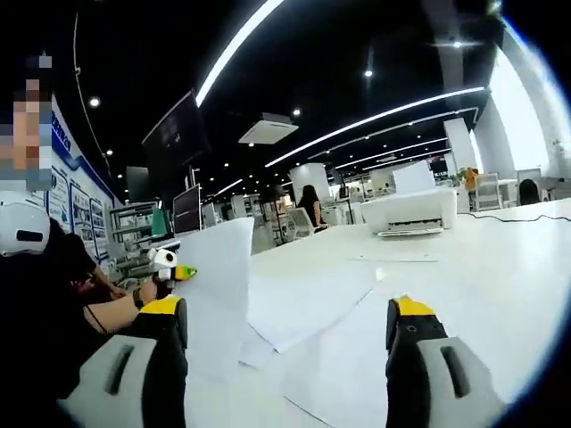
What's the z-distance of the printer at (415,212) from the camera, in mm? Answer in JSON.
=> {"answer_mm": 617}
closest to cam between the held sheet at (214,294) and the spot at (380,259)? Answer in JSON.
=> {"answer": "held sheet at (214,294)"}
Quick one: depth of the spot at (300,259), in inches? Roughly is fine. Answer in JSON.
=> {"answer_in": 25}
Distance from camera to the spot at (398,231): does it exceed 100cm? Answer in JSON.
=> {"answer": false}
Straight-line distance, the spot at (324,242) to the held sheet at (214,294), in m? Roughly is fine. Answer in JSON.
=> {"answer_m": 0.65}
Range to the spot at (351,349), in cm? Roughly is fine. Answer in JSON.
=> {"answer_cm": 18}
